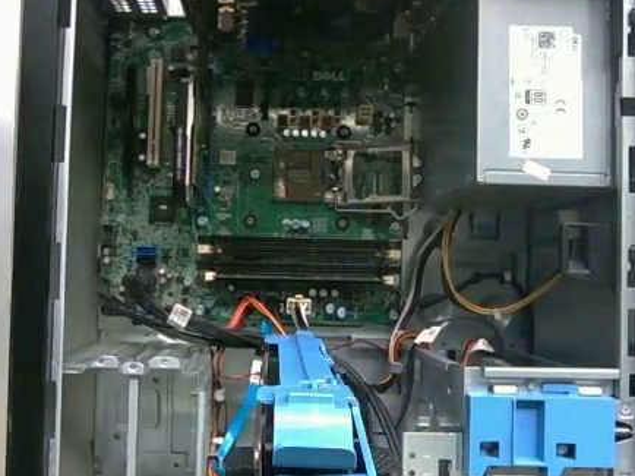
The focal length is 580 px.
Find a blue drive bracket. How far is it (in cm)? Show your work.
Position in the image: (553, 428)
Edges: (466, 432), (613, 432)
Size in the image = 613 - 466 = 147 px
Real size ≈ 8.2 cm
Distance from the camera = focal length × real size / size in the image = 580 × 8.2 / 147 = 32.4 cm
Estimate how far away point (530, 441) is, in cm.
32.0
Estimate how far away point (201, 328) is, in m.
0.40
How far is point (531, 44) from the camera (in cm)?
33.6
